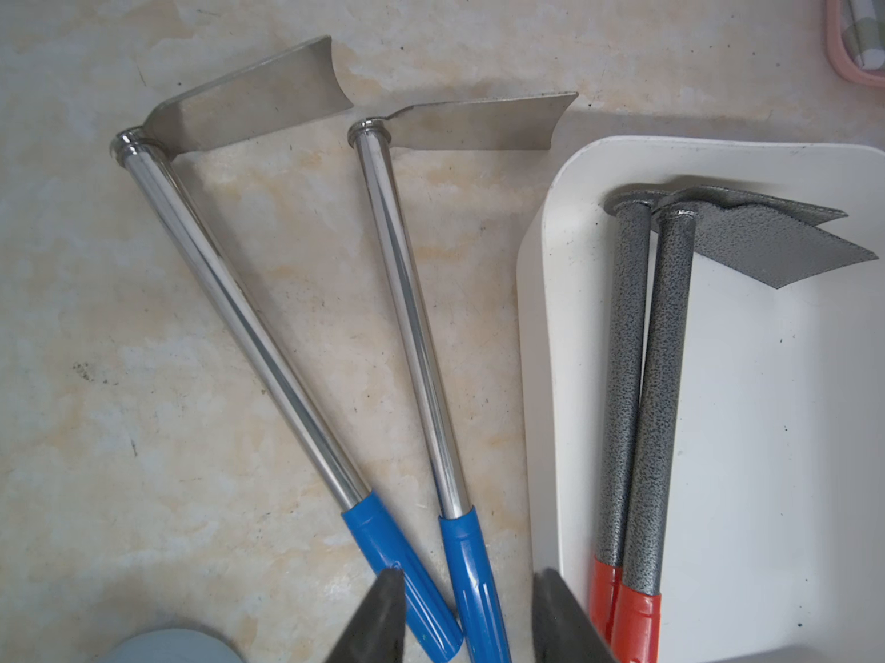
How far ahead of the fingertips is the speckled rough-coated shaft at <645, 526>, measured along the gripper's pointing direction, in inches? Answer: 4.1 in in the pointing direction.
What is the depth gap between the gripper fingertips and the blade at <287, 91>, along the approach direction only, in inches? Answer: The blade at <287, 91> is 8.1 in ahead.
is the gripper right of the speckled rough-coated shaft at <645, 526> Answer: No.
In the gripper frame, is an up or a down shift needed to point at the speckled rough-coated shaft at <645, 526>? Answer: The gripper should go down.
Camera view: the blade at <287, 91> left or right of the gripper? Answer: The blade at <287, 91>? left.
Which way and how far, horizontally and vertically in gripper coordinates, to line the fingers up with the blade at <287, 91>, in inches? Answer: It's 3.9 in left and 4.5 in up in the gripper's frame.
